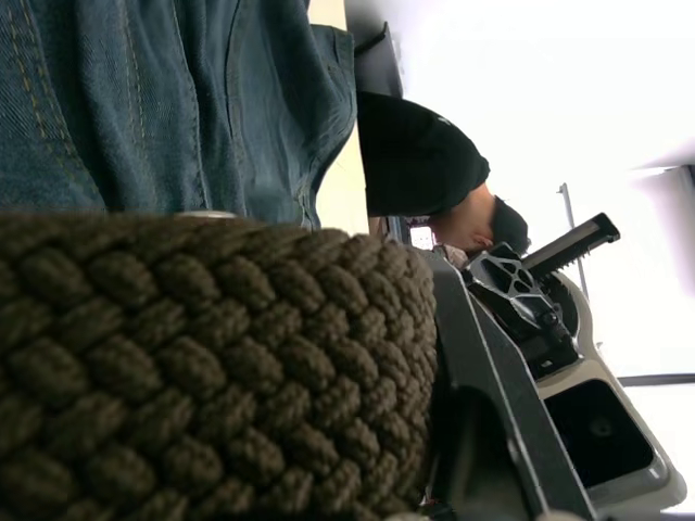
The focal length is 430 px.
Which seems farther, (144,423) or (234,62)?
(234,62)

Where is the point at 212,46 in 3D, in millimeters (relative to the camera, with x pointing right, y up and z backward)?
(-75, 119, -237)

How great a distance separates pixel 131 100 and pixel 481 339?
16.3cm

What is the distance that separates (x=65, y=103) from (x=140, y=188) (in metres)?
0.037

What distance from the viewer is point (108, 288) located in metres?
0.045

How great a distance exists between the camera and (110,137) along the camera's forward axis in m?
0.154

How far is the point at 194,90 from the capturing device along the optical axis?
8.14 inches

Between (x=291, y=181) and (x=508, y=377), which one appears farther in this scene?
(x=291, y=181)

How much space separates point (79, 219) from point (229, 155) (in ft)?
0.669

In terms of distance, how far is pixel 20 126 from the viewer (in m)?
0.130

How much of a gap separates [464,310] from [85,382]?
5.2 cm

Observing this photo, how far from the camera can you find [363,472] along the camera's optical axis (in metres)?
0.054

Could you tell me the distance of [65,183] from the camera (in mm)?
144

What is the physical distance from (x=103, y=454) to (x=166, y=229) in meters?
0.024

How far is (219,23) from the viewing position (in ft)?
0.811

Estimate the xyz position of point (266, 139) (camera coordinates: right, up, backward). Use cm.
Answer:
(-6.3, 9.4, -33.7)

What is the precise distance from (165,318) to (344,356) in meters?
0.022

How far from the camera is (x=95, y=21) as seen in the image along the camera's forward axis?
15.4cm

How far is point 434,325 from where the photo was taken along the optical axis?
0.065 m

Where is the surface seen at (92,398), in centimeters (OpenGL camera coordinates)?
(-2.5, -1.4, -4.2)

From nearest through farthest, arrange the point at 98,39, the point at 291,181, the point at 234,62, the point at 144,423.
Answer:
the point at 144,423
the point at 98,39
the point at 234,62
the point at 291,181

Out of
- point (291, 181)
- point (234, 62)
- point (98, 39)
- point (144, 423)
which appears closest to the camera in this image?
point (144, 423)

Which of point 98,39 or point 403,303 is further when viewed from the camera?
point 98,39
